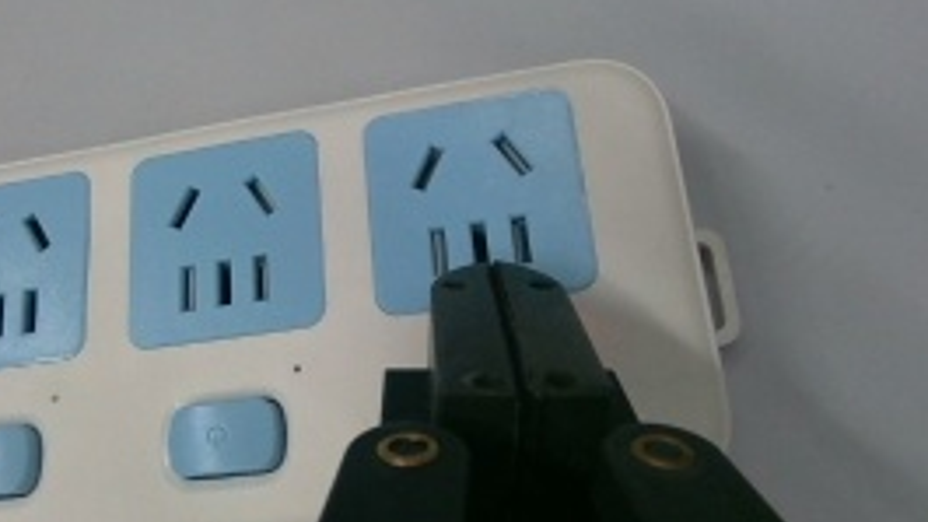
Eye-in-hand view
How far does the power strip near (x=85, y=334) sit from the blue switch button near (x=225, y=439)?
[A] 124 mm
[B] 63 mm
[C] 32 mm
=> C
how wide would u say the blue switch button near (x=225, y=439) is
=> 11 mm
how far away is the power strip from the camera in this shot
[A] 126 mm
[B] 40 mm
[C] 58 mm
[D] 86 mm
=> A
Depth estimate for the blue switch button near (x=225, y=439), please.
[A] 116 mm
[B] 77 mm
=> A
